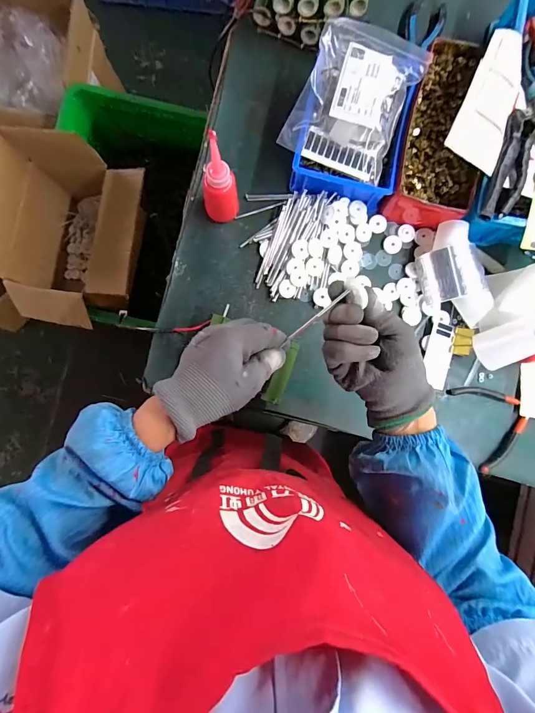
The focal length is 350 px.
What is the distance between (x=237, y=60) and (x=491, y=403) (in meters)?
0.661

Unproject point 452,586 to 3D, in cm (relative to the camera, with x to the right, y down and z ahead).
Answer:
(15.6, 19.5, 29.3)

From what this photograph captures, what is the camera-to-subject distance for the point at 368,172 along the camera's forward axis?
485mm

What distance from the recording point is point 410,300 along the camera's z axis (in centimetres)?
53.6

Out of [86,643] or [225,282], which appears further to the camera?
[225,282]

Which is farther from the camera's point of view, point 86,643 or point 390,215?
point 390,215

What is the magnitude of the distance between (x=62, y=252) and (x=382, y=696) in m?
1.127

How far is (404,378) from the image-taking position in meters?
0.323

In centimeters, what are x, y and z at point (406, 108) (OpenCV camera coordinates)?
(19.6, -34.9, 48.8)

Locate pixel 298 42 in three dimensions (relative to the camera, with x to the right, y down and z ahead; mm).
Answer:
(49, -496, 546)

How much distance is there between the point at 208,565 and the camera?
0.198 meters

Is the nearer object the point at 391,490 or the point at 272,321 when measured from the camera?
the point at 391,490

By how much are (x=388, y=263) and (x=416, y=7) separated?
427 millimetres

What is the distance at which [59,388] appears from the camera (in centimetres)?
129.0

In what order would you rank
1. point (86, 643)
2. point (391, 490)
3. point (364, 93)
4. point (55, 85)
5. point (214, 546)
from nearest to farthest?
point (86, 643) → point (214, 546) → point (391, 490) → point (364, 93) → point (55, 85)

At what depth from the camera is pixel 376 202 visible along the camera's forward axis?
0.521 meters

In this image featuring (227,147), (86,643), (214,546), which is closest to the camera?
(86,643)

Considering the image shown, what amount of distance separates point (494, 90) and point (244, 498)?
0.608 meters

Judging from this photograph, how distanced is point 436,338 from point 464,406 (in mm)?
112

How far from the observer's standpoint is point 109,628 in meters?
0.160

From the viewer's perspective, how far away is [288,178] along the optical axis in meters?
0.539

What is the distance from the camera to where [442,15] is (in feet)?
1.819

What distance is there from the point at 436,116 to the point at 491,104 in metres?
0.074
